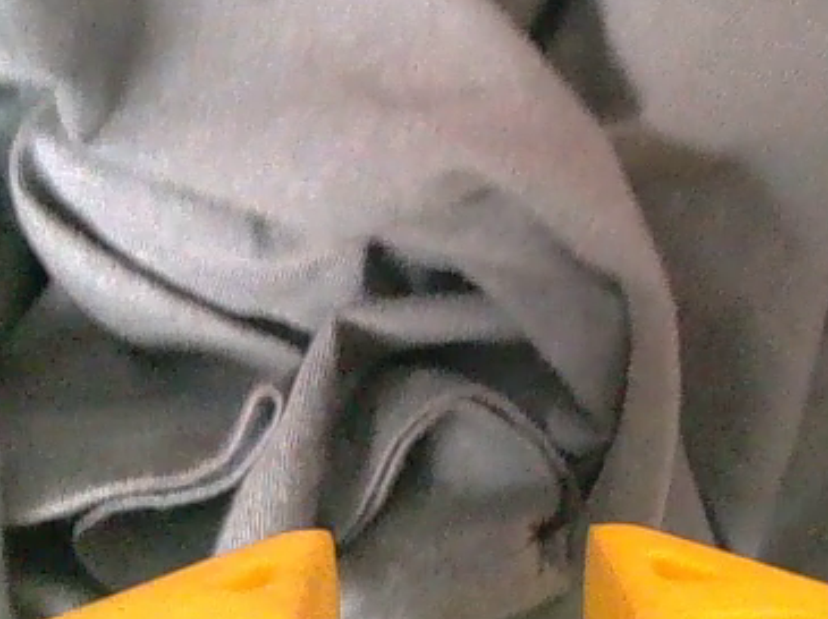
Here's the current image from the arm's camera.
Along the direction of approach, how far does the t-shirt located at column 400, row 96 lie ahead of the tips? 53 millimetres
